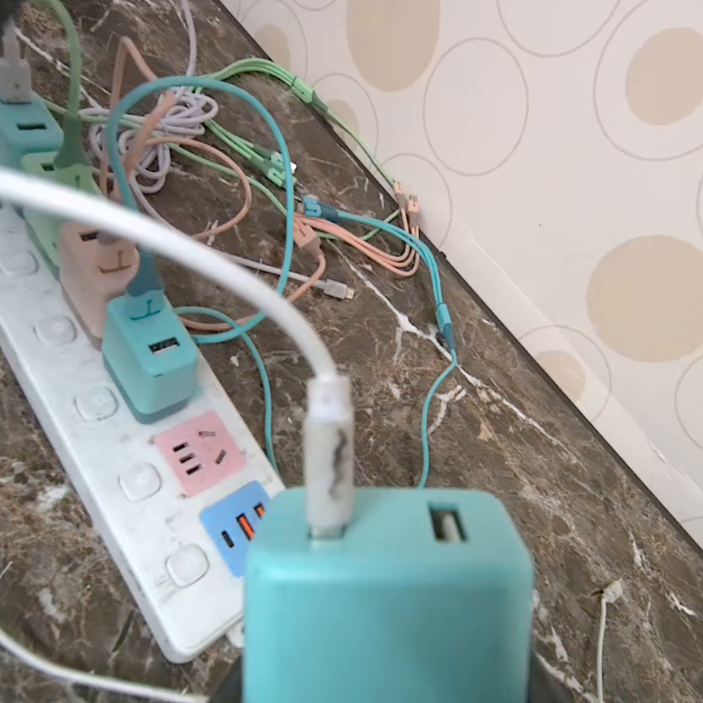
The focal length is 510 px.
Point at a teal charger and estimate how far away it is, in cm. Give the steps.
Location: (387, 617)
Edges: (243, 666), (528, 666)
Apparent span = 528 - 243 = 285 px
Physical span ≈ 3.9 cm
Distance from the camera = focal length · physical span / apparent span = 510 · 3.9 / 285 = 7.0 cm
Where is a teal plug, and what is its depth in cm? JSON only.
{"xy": [149, 351], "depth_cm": 22.0}
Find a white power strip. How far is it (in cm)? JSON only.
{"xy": [179, 566], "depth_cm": 22.4}
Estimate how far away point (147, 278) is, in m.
0.231
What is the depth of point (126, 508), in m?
0.226
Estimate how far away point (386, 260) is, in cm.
44.4
